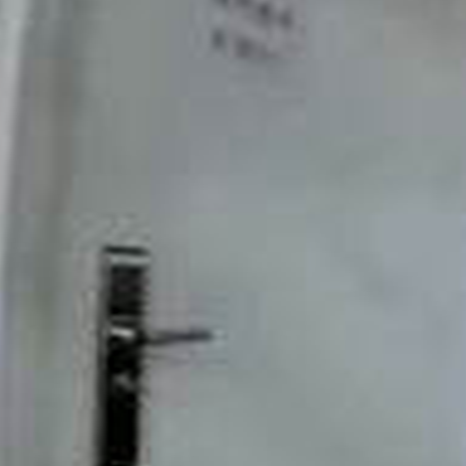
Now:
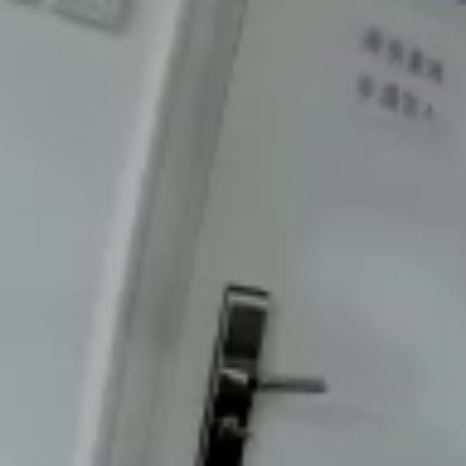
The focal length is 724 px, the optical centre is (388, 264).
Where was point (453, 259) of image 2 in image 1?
[318, 200]
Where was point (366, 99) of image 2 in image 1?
[219, 52]
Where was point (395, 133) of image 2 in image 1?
[250, 82]
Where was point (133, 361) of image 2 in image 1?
[19, 329]
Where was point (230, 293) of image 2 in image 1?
[107, 254]
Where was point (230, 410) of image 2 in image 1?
[121, 367]
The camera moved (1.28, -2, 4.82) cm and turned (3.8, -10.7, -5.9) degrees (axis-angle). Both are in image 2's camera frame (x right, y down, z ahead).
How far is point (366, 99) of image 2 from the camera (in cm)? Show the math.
Same point in image 1: (219, 52)
Lens distortion: too large to triangulate
Depth by eye: about 114.5 cm
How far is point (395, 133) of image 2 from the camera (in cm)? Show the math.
Same point in image 1: (250, 82)
Lens distortion: small
With the camera's turn undone = (250, 82) rotated by (-3.8, 10.7, 5.9) degrees = (404, 129)
Shift in x = 404 - 395 = 9 px, too small to triangulate
Depth by eye: about 118.8 cm
